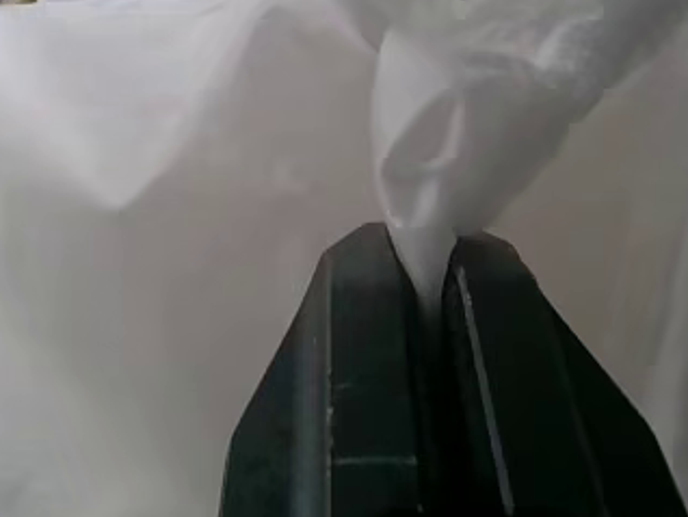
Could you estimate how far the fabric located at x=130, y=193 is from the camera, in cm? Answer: Depth: 11.9 centimetres.
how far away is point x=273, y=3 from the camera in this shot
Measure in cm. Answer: Somewhere near 12.2 centimetres.
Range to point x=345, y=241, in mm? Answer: Somewhere near 80 millimetres.
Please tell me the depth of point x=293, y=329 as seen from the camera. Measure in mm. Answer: Roughly 74 millimetres from the viewpoint.
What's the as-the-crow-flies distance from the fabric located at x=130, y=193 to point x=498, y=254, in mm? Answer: Approximately 61 millimetres.
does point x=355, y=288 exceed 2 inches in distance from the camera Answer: yes
